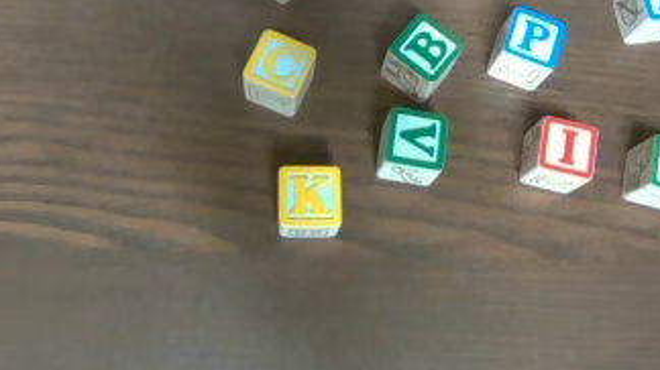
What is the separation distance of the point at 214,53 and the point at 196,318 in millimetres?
144

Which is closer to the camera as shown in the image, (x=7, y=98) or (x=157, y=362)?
(x=157, y=362)

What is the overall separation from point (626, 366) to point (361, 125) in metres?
0.19

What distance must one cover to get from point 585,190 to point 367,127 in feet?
0.42

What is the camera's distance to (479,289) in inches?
13.66

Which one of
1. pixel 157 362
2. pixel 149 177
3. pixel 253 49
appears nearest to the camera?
pixel 157 362

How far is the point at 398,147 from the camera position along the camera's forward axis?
331mm

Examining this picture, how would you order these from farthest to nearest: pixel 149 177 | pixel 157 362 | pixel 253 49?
1. pixel 253 49
2. pixel 149 177
3. pixel 157 362

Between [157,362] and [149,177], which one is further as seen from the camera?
[149,177]

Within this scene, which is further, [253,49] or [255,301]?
[253,49]

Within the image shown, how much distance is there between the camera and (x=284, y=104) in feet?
1.14

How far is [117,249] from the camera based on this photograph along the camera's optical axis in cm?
33.7

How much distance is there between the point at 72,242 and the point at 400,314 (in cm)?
17.0

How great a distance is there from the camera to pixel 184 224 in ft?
1.13

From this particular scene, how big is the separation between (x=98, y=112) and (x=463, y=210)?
0.20 metres

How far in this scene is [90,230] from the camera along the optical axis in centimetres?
33.9

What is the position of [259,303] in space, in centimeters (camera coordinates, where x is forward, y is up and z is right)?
(33.6, -6.0, -3.5)

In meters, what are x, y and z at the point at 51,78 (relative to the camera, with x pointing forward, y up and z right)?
(0.357, 0.057, -0.149)

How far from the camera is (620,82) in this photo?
38.5 centimetres

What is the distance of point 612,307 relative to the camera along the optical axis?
1.150ft

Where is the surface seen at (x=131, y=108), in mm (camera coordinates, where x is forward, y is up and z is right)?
(357, 41, -106)

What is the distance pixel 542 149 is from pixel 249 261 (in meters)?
0.16

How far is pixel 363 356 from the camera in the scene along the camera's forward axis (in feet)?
1.09
